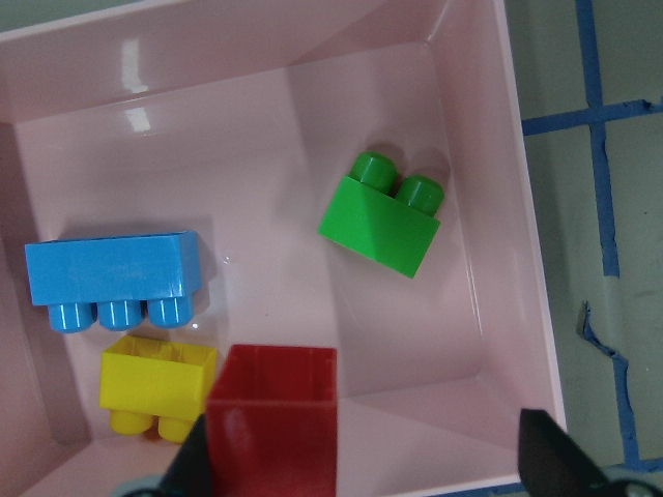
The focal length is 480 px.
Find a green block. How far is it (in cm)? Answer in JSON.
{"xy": [392, 230], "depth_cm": 27.7}
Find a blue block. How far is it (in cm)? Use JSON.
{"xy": [105, 276], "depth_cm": 28.1}
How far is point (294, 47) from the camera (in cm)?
27.4
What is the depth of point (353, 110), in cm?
30.2
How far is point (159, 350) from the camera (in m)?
0.305
